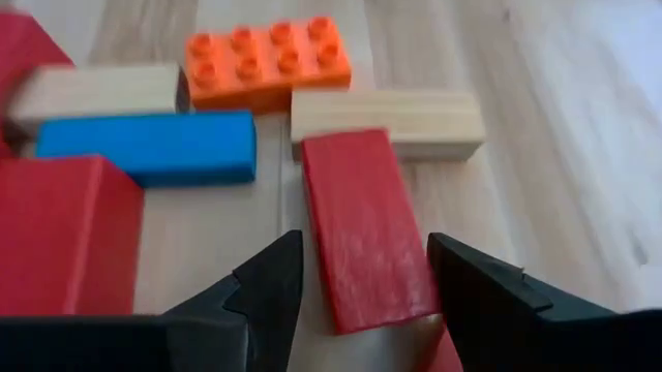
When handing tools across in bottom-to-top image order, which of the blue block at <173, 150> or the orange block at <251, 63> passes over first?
The blue block.
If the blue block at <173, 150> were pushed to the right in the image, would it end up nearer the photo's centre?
Yes.
